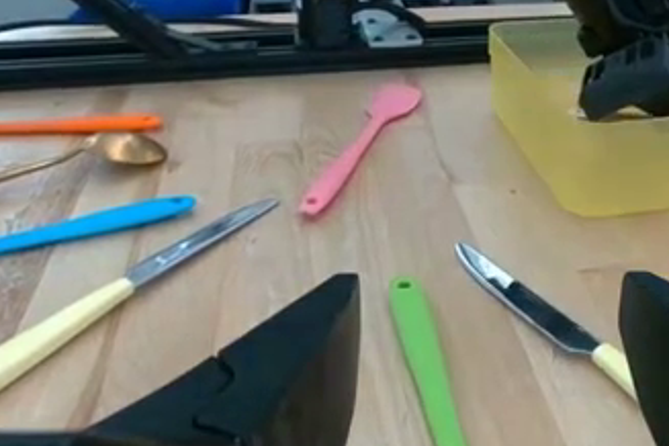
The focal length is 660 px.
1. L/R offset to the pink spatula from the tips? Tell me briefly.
Approximately 4 cm to the left.
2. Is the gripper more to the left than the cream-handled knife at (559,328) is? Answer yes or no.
Yes.
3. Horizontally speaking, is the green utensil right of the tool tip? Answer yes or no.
No.
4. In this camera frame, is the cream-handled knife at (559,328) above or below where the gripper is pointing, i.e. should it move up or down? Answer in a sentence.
It has to go down to point at the cream-handled knife at (559,328).
